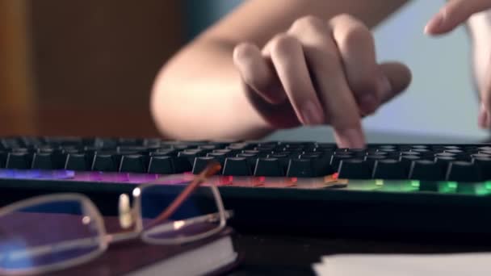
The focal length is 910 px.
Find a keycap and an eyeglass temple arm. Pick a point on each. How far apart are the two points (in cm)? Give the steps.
Keycap: at (390, 169), depth ≈ 46.1 cm
Eyeglass temple arm: at (186, 192), depth ≈ 44.4 cm
Difference across the image ≈ 10.2 cm
Depth difference = 46.1 - 44.4 = 1.7 cm
Total distance = √(difference across the image² + depth difference²) = √(10.2² + 1.7²) = 10.3 cm
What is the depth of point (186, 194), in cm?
44.3
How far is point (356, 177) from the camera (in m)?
0.466
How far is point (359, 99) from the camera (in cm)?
66.1
